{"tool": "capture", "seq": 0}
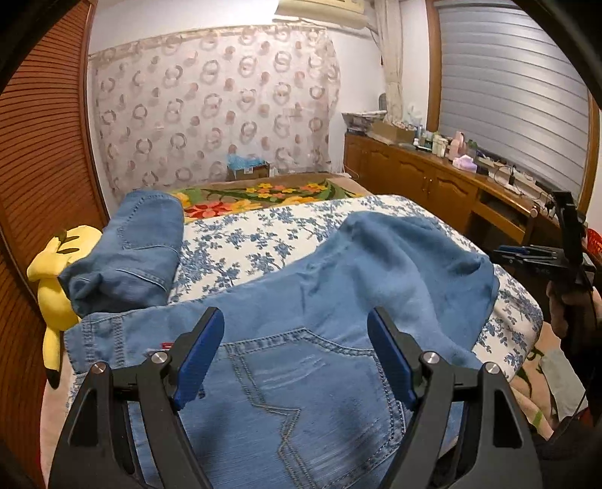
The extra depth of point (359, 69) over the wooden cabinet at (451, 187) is 60 cm.
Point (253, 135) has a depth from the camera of 193 cm.
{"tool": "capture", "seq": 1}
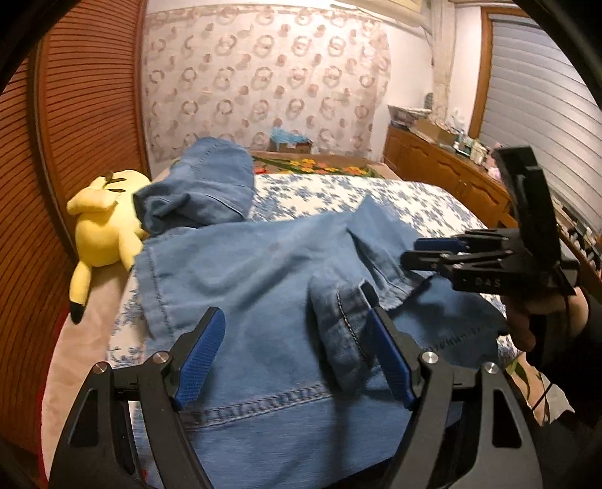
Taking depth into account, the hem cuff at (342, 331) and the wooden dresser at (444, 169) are 188 cm apart.
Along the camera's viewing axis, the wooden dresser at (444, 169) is 146 cm out.
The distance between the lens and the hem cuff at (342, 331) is 13 cm.
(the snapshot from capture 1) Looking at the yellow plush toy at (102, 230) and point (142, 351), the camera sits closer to point (142, 351).
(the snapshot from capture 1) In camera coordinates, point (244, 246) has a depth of 22 cm.
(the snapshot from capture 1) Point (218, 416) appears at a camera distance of 10 cm.
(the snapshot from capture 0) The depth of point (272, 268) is 33 cm.
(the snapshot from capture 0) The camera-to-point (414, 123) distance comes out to 173 cm.
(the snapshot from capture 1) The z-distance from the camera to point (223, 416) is 11 cm.
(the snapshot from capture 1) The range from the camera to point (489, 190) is 107 cm.
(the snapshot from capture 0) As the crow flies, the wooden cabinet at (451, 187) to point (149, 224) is 158 cm.
